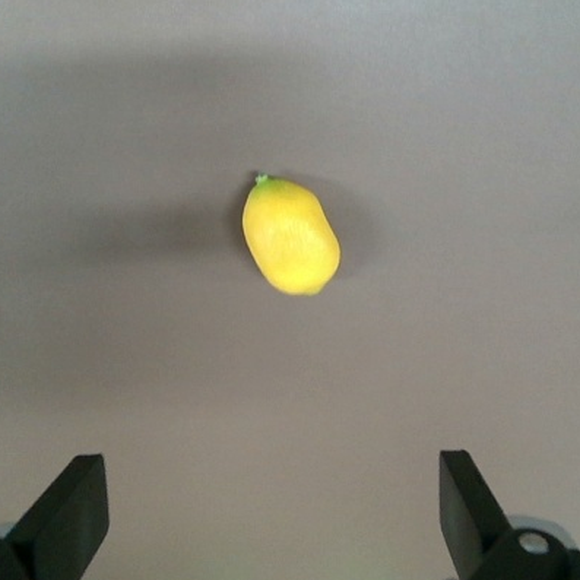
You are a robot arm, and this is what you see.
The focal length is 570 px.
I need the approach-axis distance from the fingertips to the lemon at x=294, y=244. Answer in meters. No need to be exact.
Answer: Roughly 0.22 m.
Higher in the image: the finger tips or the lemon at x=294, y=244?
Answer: The lemon at x=294, y=244.
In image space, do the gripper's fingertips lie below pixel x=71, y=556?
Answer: No.
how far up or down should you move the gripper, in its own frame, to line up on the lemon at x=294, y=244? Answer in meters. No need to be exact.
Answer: 0.04 m up.
